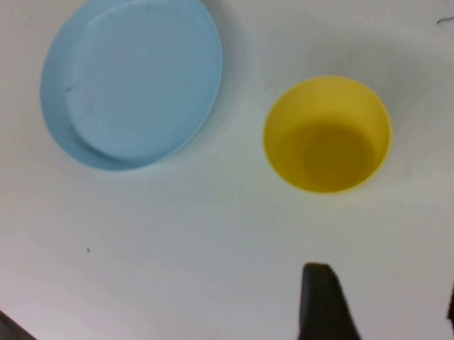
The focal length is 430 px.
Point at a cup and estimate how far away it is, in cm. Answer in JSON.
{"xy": [326, 135], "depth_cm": 35.4}
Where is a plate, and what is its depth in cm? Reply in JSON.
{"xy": [131, 82], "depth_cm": 42.2}
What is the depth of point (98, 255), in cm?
40.1
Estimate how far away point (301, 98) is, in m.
0.319
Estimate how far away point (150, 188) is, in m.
0.398
